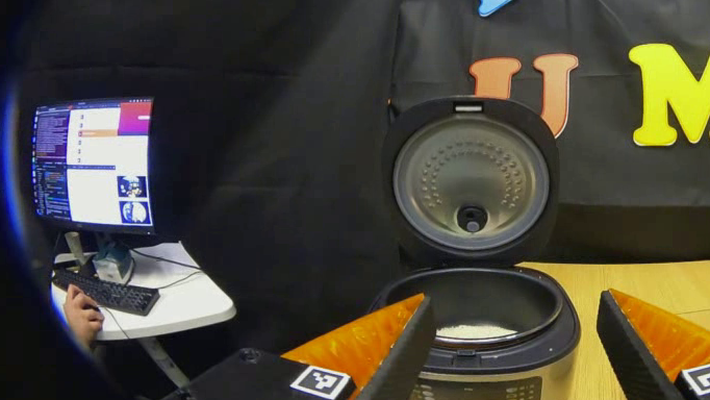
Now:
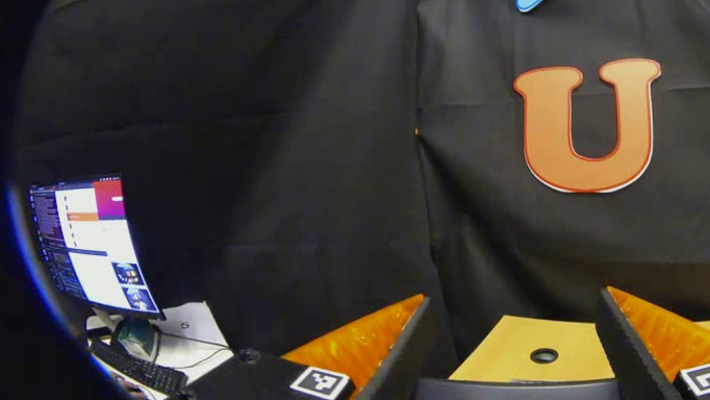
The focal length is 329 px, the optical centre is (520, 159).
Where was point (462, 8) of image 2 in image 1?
[436, 10]
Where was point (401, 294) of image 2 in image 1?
[360, 237]
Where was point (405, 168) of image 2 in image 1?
[375, 130]
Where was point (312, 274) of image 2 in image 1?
[289, 211]
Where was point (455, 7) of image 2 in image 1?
[430, 9]
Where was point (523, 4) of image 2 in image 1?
[483, 11]
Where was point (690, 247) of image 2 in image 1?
[596, 193]
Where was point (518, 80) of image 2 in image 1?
[473, 66]
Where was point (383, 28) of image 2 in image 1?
[371, 19]
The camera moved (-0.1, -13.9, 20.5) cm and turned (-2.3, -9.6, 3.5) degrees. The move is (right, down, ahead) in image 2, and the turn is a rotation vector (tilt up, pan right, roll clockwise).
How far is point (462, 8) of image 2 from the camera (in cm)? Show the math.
Same point in image 1: (436, 10)
Lens distortion: too large to triangulate
Depth ≈ 77.7 cm
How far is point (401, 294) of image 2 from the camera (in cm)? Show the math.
Same point in image 1: (360, 237)
Lens distortion: too large to triangulate
Depth ≈ 72.3 cm
